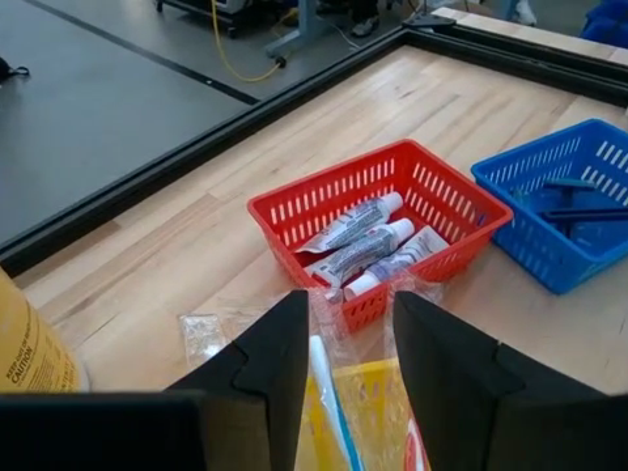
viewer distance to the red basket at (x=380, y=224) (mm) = 327
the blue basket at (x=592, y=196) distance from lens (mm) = 369
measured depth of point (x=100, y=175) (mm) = 1763
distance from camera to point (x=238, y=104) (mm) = 2170
